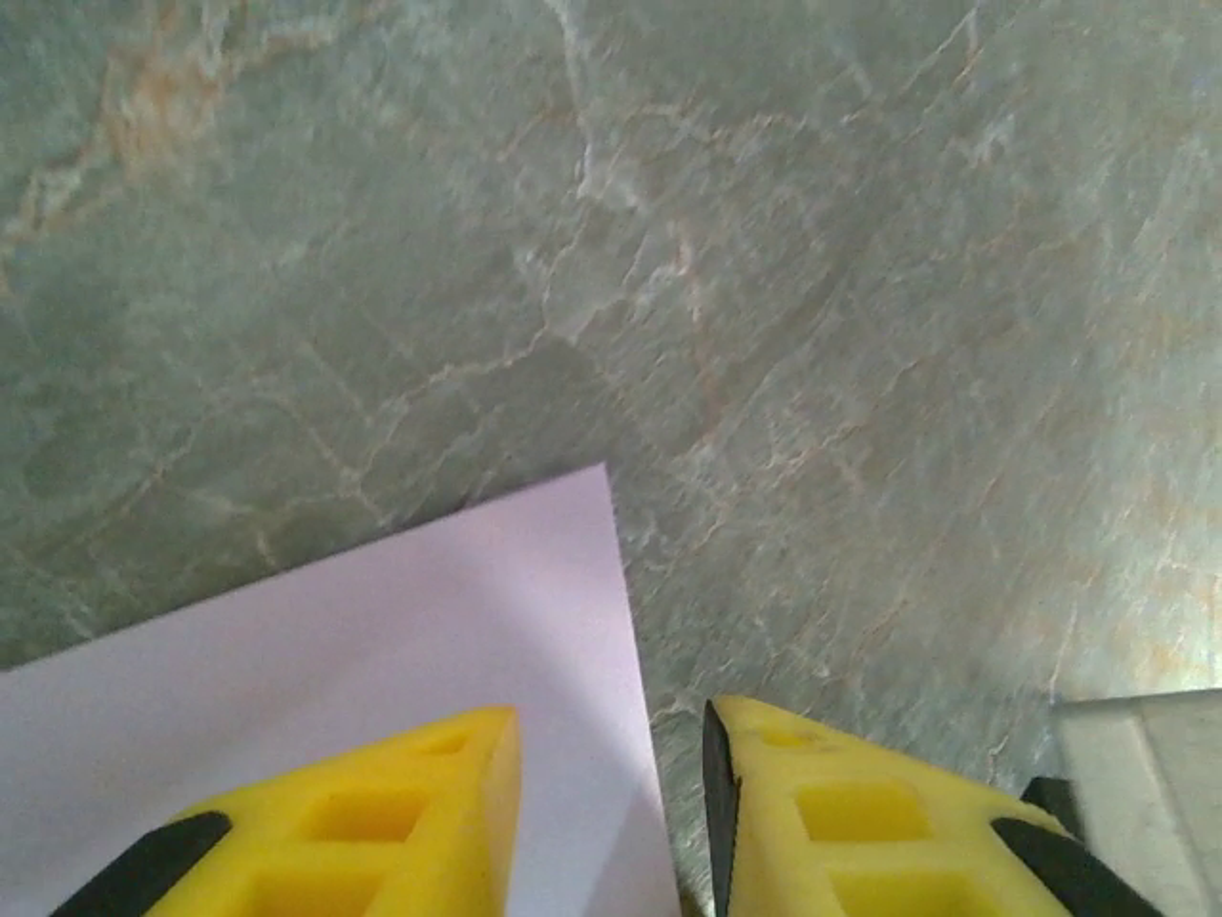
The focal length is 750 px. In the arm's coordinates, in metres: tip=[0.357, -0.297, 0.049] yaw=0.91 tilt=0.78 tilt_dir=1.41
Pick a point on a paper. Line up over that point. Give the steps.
Paper: pixel (493, 602)
Where the gripper would land: (471, 661)
Error right in the image ≈ 0.005 m
Error up in the image ≈ 0.009 m
Image right, in the arm's axes = (cos(yaw), sin(yaw)) = (cos(0.91), sin(0.91)) = (0.614, 0.790)
Image up, in the arm's axes = (-sin(yaw), cos(yaw)) = (-0.790, 0.614)
Move = error right × image right + error up × image up = 0.005 × (0.614, 0.790) + 0.009 × (-0.790, 0.614) = (-0.004, 0.009) m
Target = tip + move = (0.357, -0.297) + (-0.004, 0.009) = (0.353, -0.288) m
Distance to move = √((-0.004)² + 0.009²) = 0.010 m
Lined up already (within 0.02 m)? 0.010 < 0.02, so yes
